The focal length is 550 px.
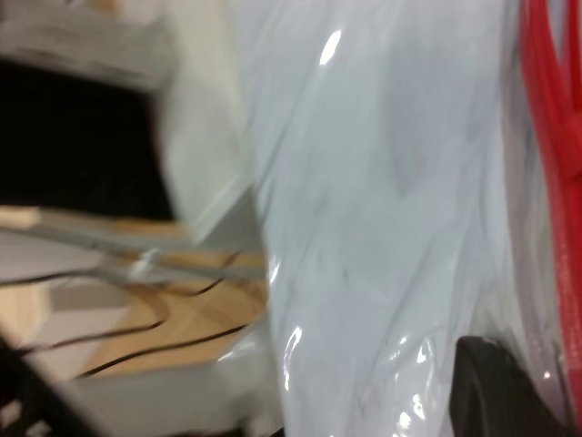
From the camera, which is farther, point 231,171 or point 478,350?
point 231,171

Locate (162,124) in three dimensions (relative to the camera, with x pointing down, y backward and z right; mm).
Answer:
(-192, -1075, -240)

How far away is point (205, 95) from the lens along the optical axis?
0.953 m

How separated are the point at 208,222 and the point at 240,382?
1.002ft

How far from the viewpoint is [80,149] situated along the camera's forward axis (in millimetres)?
1015

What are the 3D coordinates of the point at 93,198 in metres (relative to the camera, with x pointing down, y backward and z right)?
(-0.044, -0.999, -0.346)

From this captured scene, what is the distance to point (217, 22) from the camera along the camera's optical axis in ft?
3.032

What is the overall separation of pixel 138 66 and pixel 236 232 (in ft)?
1.262

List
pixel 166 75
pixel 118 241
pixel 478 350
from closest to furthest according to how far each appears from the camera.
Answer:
pixel 478 350
pixel 118 241
pixel 166 75

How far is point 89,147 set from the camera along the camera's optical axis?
3.356 ft

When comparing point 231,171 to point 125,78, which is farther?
point 125,78

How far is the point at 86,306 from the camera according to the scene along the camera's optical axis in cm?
113.3

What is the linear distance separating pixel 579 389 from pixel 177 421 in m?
0.566

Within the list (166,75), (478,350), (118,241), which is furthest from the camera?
(166,75)

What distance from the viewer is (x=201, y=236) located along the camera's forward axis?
948mm

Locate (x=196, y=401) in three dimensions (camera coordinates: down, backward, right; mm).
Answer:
(212, -659, -106)

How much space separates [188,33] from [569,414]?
1.002 meters

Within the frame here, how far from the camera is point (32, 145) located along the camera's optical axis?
0.986m

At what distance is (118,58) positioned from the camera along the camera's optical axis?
1.058m

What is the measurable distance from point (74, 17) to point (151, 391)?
0.724m

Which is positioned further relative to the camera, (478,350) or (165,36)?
(165,36)

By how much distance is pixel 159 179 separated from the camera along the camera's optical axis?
106.0 centimetres

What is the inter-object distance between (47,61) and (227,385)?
0.691 m
